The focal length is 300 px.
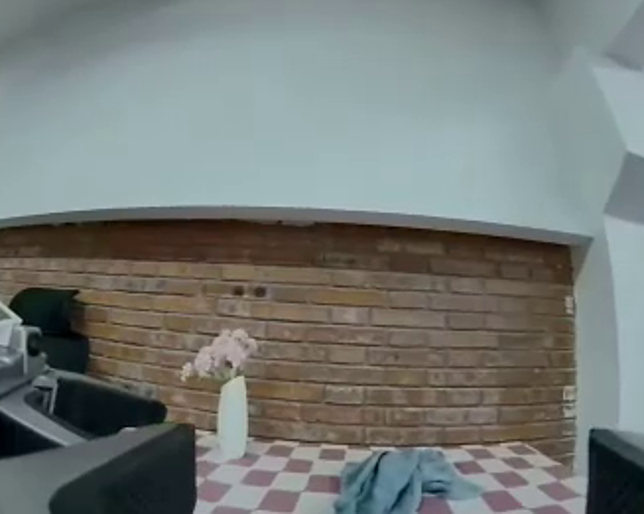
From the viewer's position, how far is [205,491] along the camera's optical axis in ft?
1.516

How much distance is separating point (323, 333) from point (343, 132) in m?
0.631

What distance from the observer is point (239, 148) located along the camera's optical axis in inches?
37.42

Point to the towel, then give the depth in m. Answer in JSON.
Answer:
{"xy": [386, 493], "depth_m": 0.408}

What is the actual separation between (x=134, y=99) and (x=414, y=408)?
1.557m

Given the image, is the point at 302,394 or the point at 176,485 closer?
the point at 176,485

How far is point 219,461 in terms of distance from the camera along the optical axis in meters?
0.608

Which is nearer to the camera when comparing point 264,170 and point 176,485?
point 176,485

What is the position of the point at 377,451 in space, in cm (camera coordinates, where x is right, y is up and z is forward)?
(13.7, -54.3, 71.1)

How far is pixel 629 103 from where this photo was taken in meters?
0.618

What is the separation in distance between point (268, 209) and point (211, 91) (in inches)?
22.35

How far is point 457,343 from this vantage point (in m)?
0.813

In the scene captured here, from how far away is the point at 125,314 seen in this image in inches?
38.91

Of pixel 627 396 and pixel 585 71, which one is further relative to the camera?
pixel 585 71

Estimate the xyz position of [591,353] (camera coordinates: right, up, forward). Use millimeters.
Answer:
(841, -292, 663)

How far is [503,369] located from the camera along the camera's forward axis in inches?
30.17

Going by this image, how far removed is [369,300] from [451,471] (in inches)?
20.84

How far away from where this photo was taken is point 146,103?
109.0 centimetres
